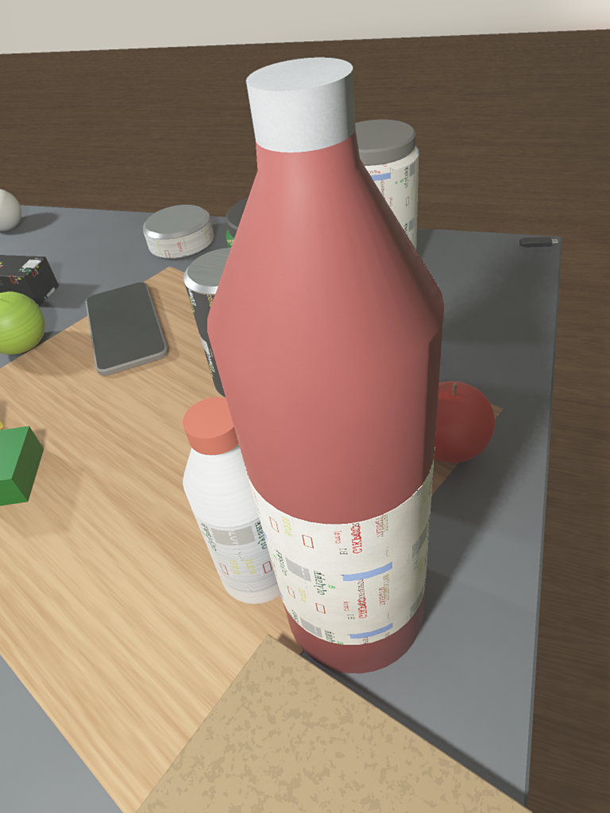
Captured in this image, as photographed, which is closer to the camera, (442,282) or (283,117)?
(283,117)

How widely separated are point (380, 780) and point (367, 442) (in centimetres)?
18.8

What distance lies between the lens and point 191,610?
1.276 feet

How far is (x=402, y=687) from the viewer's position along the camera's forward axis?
0.340 metres

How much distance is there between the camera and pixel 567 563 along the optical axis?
3.853 feet

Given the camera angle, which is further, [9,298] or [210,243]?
[210,243]

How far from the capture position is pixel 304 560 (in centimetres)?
26.8

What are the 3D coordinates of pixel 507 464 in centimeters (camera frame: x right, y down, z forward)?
(15.5, 4.4, 44.7)

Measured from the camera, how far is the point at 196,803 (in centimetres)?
28.8

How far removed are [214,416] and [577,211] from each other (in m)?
2.263

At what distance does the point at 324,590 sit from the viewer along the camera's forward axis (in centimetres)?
28.2

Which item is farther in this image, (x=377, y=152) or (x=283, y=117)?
(x=377, y=152)

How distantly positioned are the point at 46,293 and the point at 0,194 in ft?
0.745

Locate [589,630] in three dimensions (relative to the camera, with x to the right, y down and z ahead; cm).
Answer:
(52.3, 41.2, 107.5)

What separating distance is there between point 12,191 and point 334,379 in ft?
10.720

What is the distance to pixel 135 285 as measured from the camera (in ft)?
2.232

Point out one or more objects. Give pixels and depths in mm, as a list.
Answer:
- plug (538,241): 657 mm
- bottle (226,503): 313 mm

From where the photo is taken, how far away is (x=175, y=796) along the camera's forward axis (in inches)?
11.45
